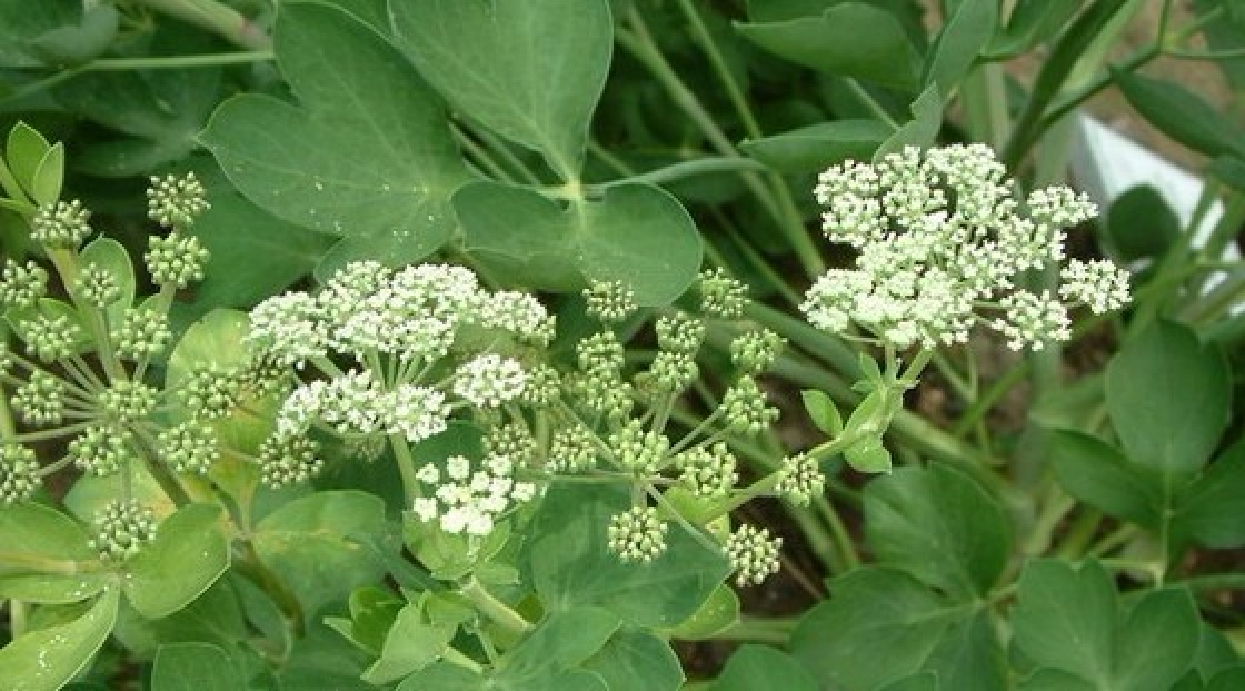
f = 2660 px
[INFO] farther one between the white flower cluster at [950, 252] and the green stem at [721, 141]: The green stem.
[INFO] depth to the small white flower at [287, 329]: 49.0 cm.
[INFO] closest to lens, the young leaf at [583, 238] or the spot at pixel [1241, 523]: The young leaf at [583, 238].
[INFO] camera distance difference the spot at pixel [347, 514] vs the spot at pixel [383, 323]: 8.5 cm.
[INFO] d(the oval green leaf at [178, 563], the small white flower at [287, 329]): 6.3 cm.
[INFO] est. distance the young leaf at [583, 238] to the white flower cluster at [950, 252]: 9.3 cm.
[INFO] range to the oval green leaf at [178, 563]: 52.4 cm.
